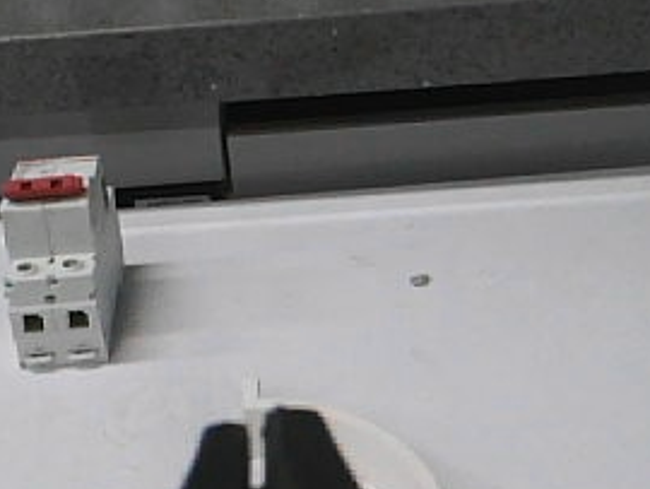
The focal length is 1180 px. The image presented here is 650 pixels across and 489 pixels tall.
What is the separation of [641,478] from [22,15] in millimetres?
358

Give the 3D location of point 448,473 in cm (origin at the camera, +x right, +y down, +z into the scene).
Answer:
(4.2, 7.8, 41.3)

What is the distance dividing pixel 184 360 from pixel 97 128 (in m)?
0.152

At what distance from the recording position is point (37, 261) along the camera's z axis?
0.465 metres

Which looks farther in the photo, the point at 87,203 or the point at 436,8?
the point at 436,8

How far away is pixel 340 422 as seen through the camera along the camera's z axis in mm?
406

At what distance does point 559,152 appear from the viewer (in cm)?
60.1

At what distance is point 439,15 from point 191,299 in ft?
0.572

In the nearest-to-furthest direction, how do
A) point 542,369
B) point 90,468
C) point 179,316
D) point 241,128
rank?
1. point 90,468
2. point 542,369
3. point 179,316
4. point 241,128

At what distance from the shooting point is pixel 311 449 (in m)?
0.106

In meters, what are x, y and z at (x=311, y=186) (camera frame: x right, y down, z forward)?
(-0.007, -0.029, 0.601)

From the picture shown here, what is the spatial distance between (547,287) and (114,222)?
0.188 meters

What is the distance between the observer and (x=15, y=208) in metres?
0.457

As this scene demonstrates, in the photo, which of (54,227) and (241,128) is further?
(241,128)

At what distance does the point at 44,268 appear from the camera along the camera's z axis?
18.15 inches

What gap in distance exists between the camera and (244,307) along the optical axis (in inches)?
20.12

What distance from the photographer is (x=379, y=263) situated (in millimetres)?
537

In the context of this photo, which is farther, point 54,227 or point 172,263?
point 172,263

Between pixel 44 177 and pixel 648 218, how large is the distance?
0.277m

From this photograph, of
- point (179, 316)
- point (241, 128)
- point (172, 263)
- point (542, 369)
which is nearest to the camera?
point (542, 369)

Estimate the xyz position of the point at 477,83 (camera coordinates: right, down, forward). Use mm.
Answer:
(76, -81, 595)

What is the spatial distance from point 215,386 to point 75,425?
0.181 feet

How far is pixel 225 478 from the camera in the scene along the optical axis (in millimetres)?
99
